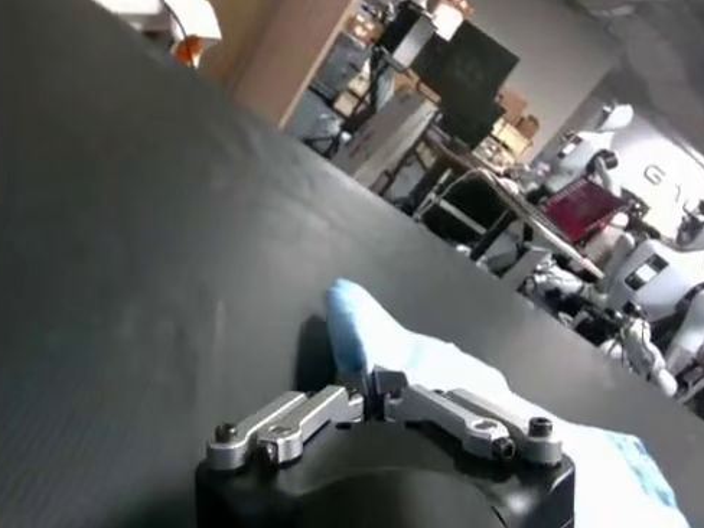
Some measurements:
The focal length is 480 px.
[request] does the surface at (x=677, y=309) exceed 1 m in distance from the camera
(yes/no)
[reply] Yes
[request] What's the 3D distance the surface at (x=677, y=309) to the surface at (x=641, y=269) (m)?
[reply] Roughly 0.200 m
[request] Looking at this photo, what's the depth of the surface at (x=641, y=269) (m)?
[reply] Roughly 1.910 m
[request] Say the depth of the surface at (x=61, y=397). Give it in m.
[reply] Roughly 0.159 m
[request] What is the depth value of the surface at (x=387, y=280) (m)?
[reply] Roughly 0.408 m
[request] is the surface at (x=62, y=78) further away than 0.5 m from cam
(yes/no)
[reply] No
